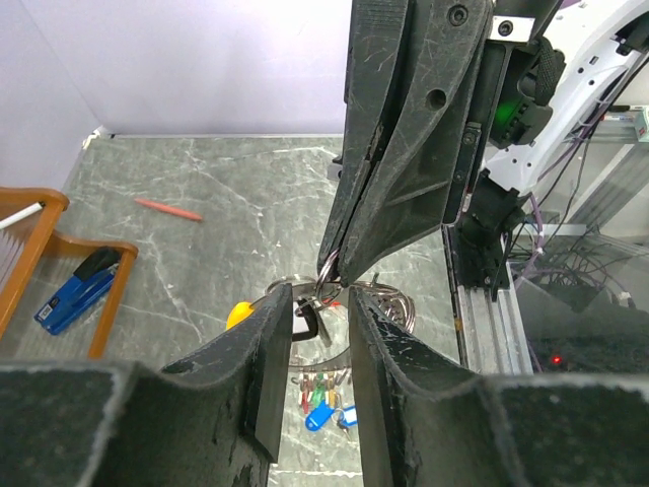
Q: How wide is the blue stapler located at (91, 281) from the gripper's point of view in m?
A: 0.051
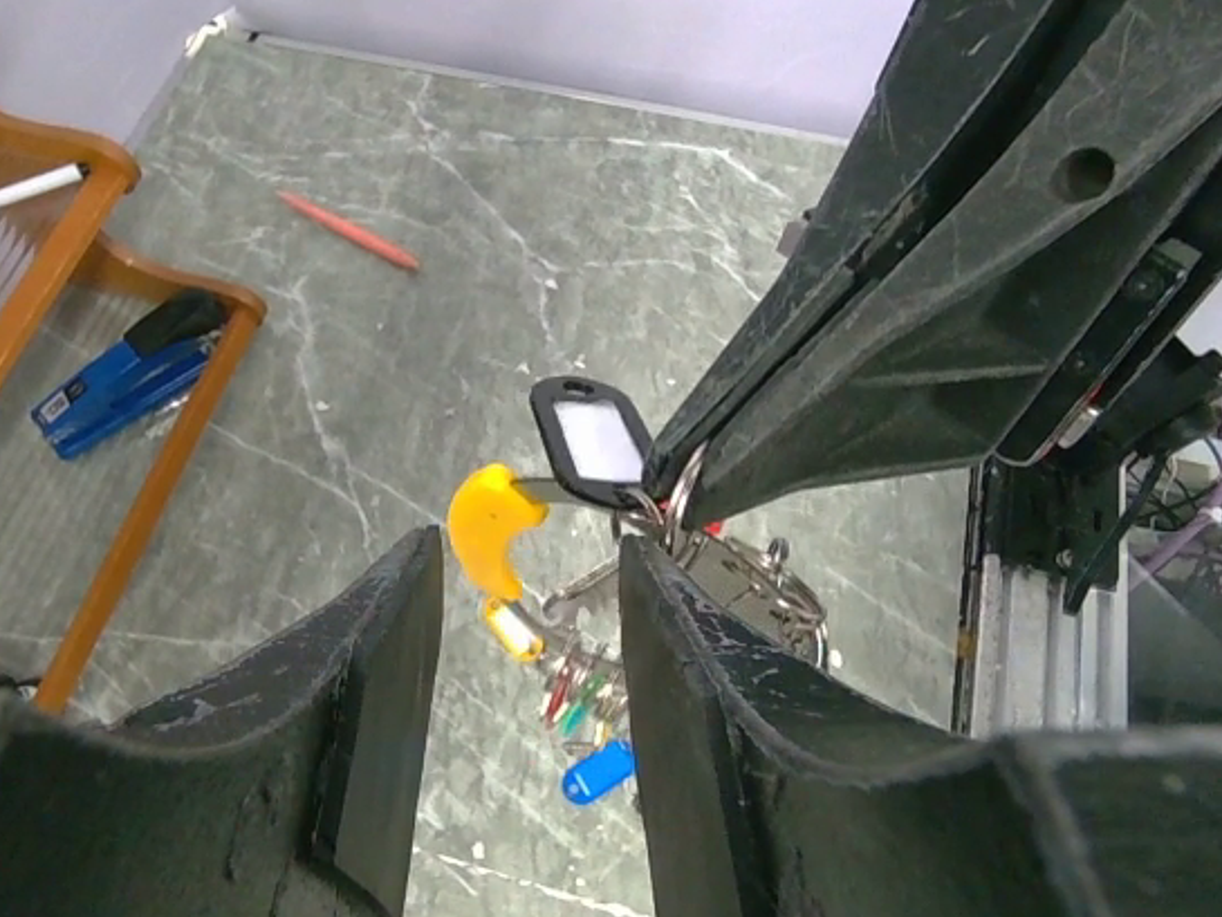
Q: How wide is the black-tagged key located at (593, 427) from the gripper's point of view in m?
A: 0.020
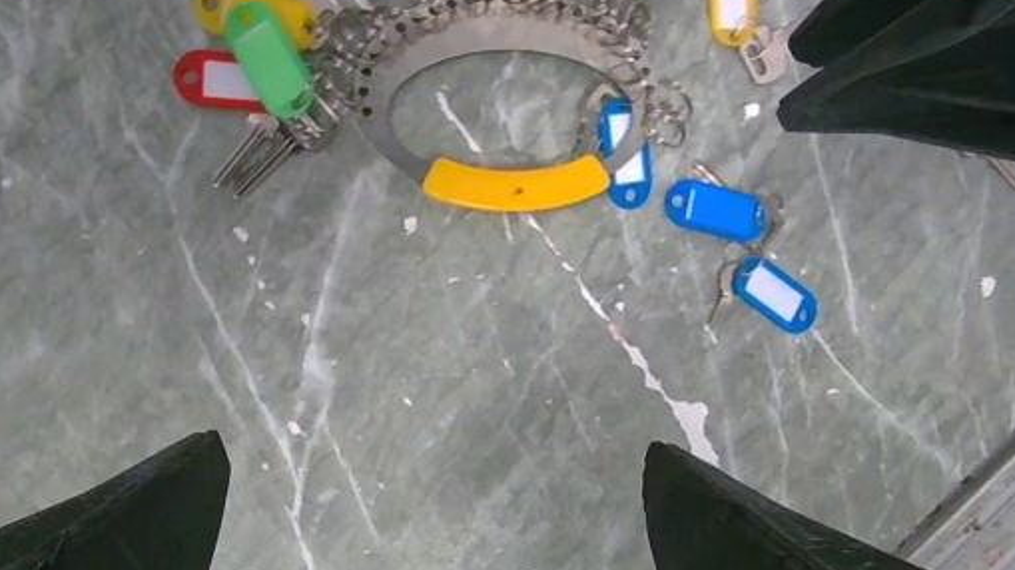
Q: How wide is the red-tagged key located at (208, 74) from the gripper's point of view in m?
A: 0.029
